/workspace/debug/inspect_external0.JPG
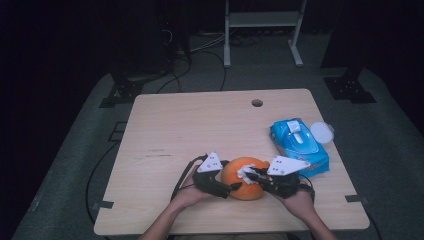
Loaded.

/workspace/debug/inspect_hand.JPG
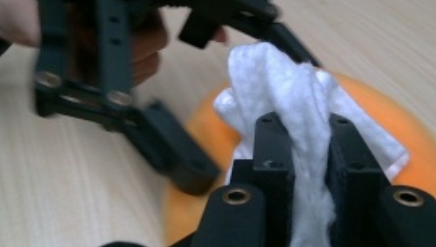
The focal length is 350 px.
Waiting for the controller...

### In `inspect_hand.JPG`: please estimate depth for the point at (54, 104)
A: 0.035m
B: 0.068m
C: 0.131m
C

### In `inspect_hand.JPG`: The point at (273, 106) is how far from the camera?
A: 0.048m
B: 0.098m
B

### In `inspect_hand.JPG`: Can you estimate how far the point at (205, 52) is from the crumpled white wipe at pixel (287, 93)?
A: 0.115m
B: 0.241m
B

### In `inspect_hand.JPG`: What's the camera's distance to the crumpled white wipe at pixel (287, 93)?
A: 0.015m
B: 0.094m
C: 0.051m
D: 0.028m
B

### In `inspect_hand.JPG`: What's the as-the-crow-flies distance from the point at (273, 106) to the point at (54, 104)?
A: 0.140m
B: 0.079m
B

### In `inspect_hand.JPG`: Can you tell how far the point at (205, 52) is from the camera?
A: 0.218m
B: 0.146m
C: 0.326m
C

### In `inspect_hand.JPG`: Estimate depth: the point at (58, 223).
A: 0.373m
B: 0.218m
B

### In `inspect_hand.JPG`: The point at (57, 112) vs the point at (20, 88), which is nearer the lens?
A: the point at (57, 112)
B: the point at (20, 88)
A

